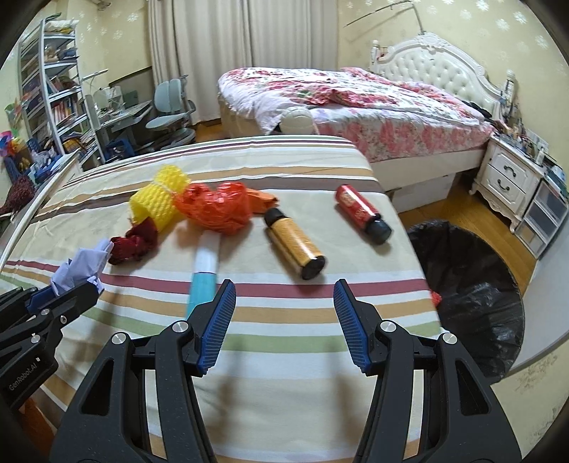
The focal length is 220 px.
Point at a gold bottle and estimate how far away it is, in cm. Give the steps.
Location: (295, 246)
Edges: (281, 252), (304, 233)
Span in the image = sqrt((304 - 281)^2 + (252 - 233)^2) = 30 px
Actual span: about 2.3 cm
Distance = focal length * actual span / span in the image = 220 * 2.3 / 30 = 16.9 cm
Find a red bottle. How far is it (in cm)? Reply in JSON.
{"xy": [363, 214], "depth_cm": 19.4}
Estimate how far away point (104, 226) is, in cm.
22.3
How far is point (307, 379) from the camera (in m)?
0.112
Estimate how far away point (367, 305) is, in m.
0.090
